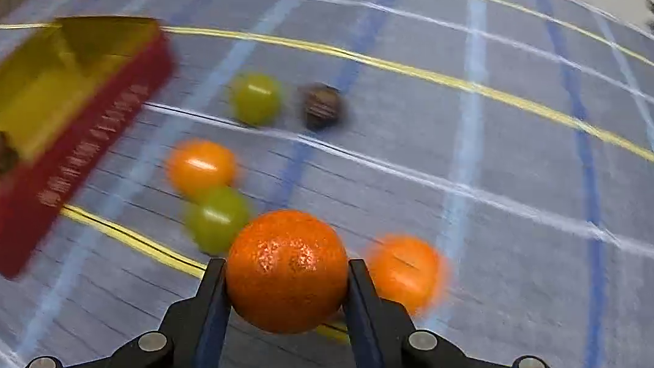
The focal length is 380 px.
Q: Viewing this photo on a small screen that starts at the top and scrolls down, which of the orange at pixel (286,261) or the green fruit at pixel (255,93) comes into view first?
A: The green fruit
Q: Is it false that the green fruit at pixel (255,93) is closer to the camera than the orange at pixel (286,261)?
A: Yes
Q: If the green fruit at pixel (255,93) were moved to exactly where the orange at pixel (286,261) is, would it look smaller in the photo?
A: No
